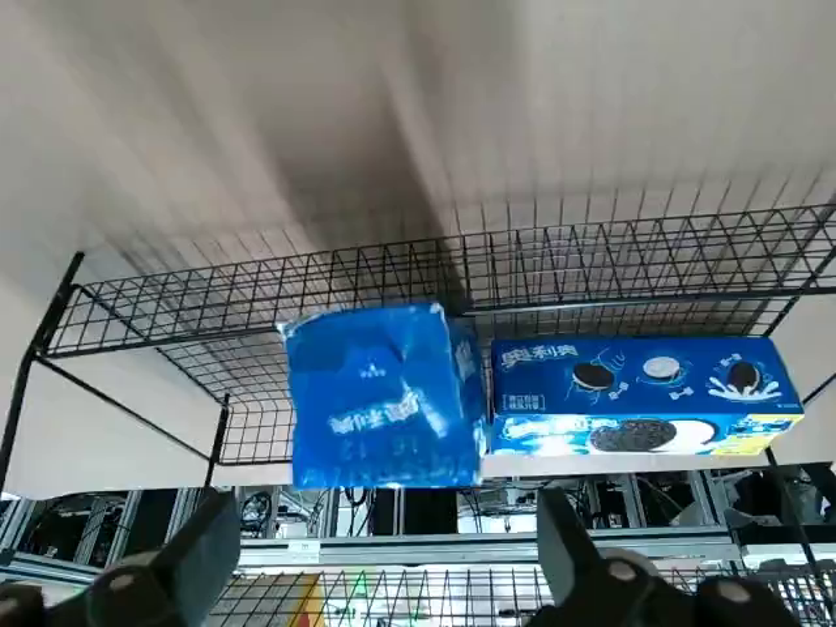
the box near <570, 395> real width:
7.1 centimeters.
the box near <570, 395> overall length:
16.9 centimeters.
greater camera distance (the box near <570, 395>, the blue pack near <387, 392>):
The box.
